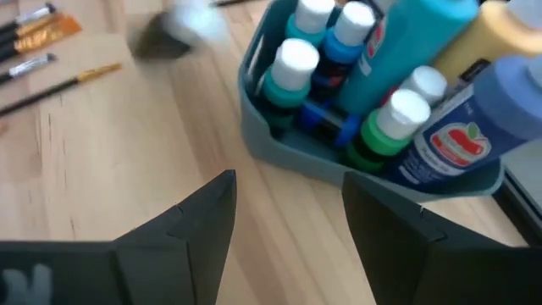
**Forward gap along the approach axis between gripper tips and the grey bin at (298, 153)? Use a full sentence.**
Looking down the gripper's axis, the fingertips are behind the grey bin at (298, 153) by 0.092 meters.

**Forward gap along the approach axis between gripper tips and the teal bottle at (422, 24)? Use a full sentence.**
Looking down the gripper's axis, the fingertips are behind the teal bottle at (422, 24) by 0.098 meters.

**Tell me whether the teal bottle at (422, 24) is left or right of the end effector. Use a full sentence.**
With respect to the fingers, the teal bottle at (422, 24) is located on the right.

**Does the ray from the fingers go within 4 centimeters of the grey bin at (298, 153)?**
yes

